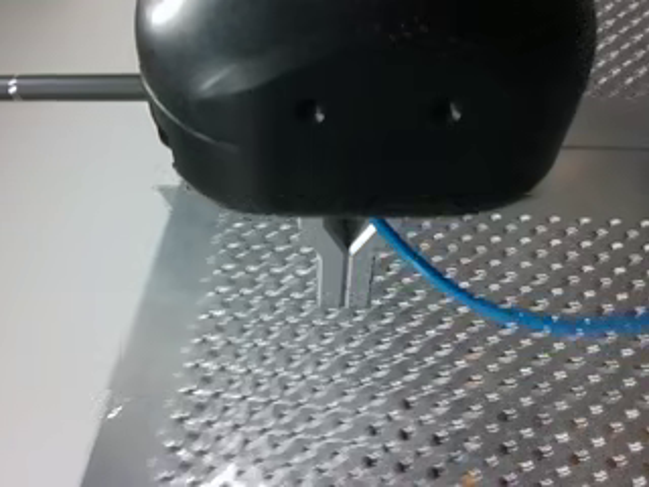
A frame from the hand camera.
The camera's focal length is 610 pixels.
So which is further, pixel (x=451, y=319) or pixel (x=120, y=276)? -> pixel (x=120, y=276)
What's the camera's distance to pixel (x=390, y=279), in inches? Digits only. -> 17.7
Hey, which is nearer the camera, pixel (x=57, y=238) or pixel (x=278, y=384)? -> pixel (x=278, y=384)
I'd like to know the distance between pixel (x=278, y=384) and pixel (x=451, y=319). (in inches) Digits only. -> 5.0
